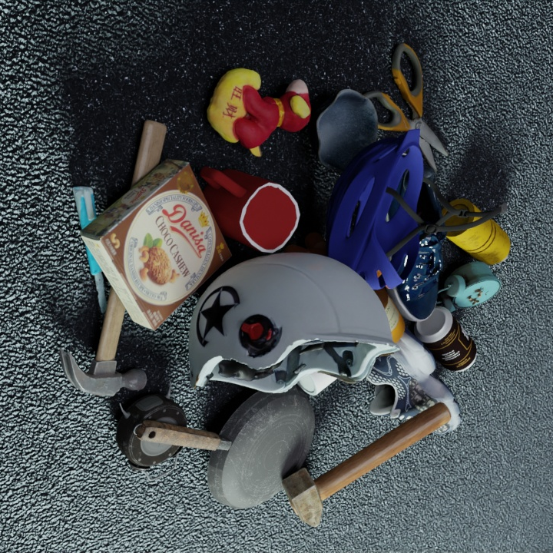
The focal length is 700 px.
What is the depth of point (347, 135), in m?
0.93
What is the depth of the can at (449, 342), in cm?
123.5
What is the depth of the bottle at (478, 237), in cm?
121.3
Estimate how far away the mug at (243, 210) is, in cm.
86.7
